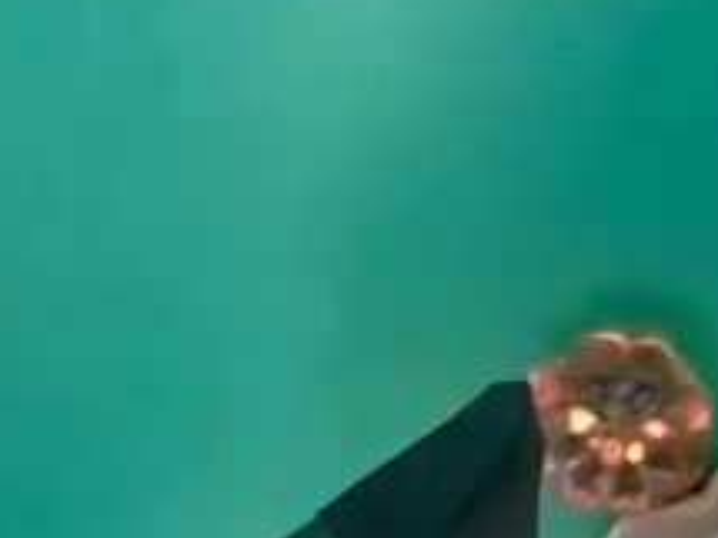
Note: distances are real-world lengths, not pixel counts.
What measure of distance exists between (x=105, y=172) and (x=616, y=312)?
2.53 inches

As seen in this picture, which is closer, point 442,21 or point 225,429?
point 442,21

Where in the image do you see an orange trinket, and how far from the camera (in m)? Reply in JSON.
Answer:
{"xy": [616, 412], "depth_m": 0.128}

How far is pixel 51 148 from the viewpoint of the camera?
0.142m

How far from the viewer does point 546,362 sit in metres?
0.135

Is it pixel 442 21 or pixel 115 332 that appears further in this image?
pixel 115 332

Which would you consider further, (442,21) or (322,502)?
(322,502)

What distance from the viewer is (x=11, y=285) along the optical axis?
5.86 inches

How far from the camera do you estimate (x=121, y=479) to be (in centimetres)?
15.4

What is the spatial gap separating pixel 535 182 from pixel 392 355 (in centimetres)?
2.9

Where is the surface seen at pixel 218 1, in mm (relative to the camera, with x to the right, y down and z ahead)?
(-15, -31, 132)

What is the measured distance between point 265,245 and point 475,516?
67 millimetres

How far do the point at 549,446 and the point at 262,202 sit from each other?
0.046 m

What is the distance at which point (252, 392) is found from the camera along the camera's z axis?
0.479 ft

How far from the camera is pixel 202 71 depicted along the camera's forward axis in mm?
135

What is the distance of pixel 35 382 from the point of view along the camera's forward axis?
153 mm

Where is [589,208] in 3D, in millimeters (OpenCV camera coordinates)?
(28, -7, 129)

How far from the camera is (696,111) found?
0.402ft
